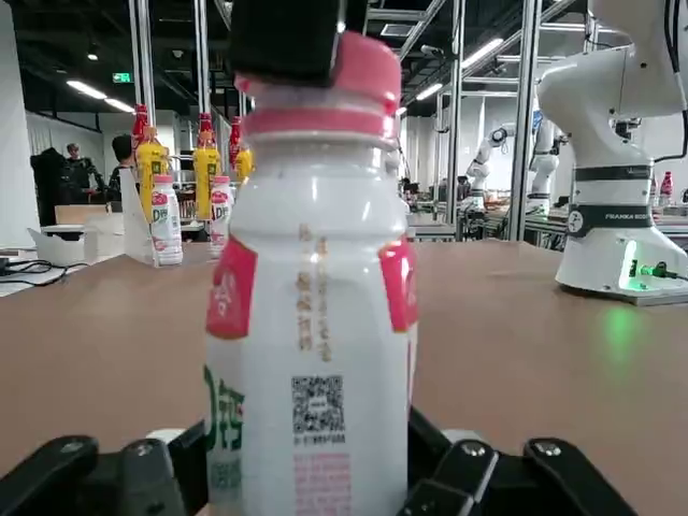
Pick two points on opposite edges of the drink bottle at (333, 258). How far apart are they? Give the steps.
Actual span ≈ 4.9 cm
Edges: (219, 258), (414, 258)
Span in pixels = 414 − 219 = 195 px
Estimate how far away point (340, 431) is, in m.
0.097
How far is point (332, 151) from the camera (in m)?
0.102
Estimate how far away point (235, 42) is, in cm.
9.3
